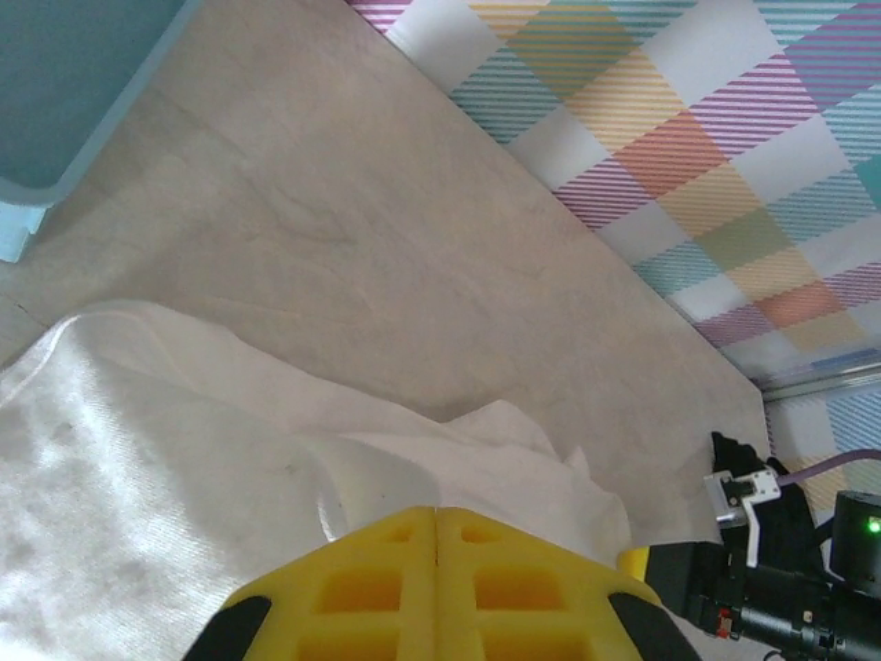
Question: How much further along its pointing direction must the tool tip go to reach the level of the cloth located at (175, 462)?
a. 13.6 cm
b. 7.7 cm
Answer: a

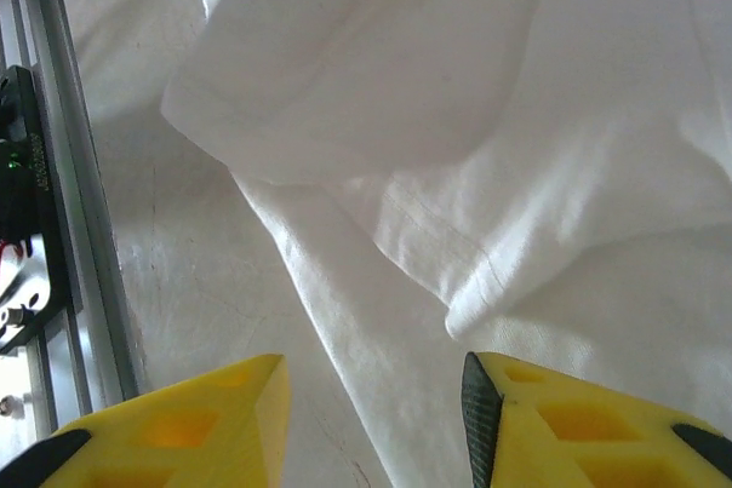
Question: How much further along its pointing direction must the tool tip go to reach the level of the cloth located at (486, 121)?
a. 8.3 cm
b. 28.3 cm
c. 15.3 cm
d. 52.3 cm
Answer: a

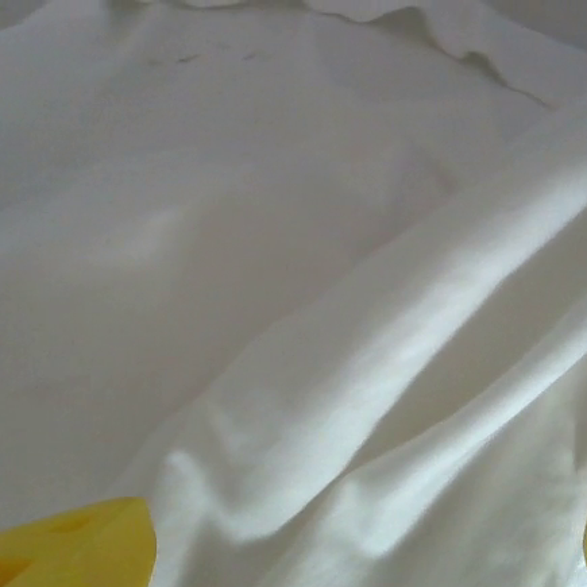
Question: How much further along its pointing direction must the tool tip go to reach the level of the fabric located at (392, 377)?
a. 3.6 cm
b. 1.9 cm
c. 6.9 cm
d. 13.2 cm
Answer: a

